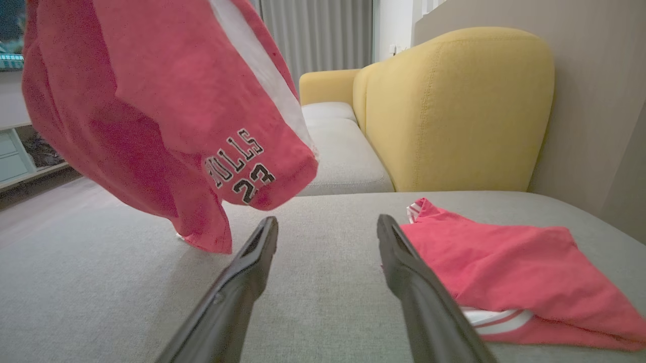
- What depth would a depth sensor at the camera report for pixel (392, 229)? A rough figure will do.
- 10 cm
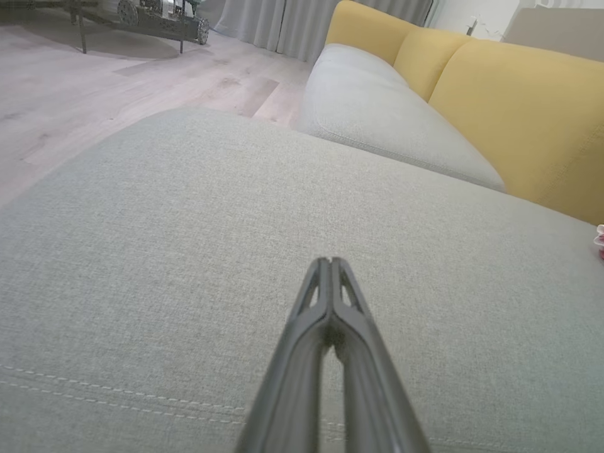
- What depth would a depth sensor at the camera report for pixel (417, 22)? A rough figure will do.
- 317 cm
